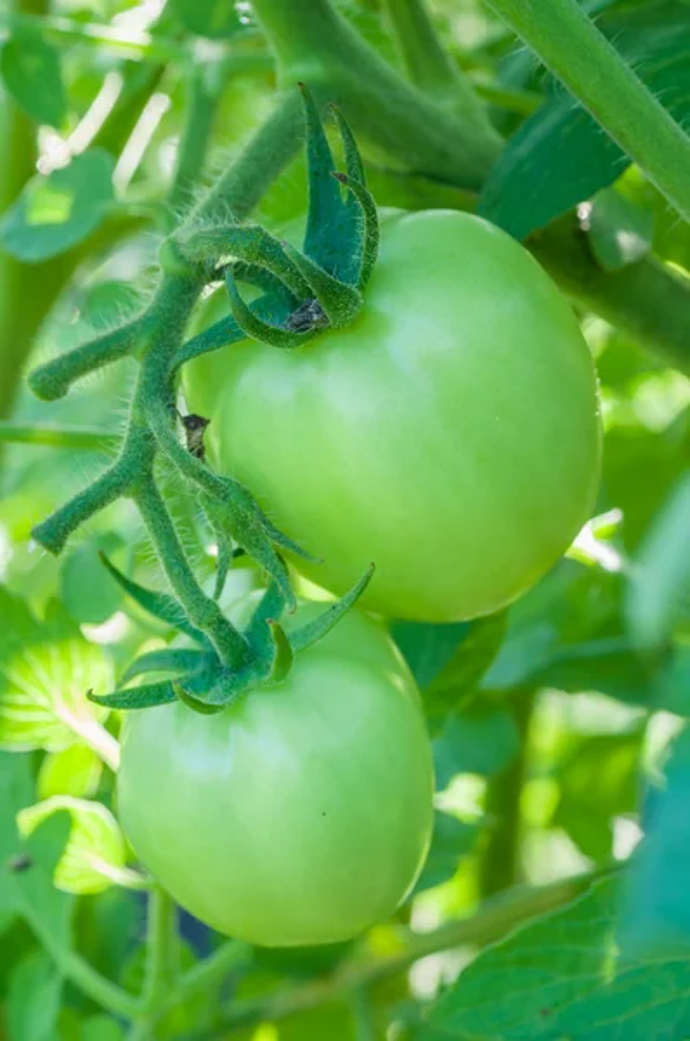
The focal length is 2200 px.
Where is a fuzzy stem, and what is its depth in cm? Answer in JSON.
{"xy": [186, 578], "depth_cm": 34.2}
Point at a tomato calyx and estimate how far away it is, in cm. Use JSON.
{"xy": [203, 658], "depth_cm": 35.8}
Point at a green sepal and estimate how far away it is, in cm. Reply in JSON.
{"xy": [323, 195], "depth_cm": 34.7}
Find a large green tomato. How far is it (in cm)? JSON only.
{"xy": [422, 425], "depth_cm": 33.4}
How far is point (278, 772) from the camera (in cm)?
34.4
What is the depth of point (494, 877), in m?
0.603
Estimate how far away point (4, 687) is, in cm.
41.3
